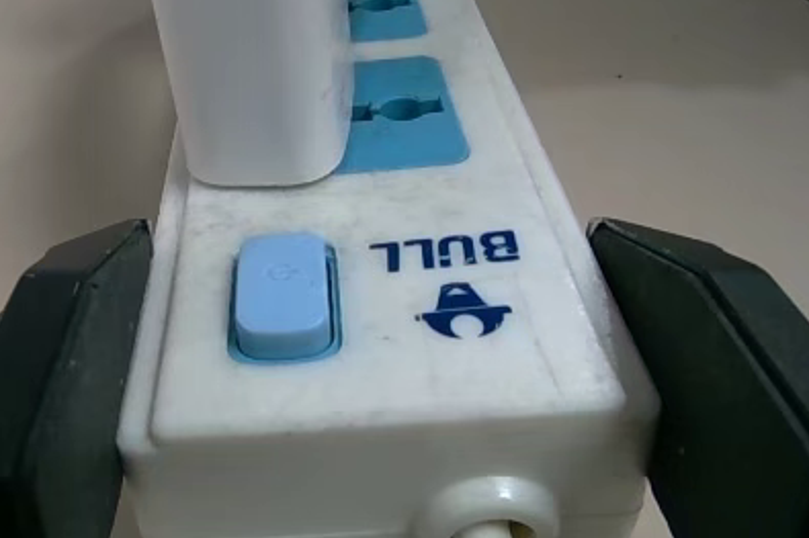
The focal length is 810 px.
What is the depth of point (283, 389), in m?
0.084
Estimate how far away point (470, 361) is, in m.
0.085
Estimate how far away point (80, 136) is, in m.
0.185
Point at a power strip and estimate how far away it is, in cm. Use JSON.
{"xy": [484, 391], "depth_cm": 8.2}
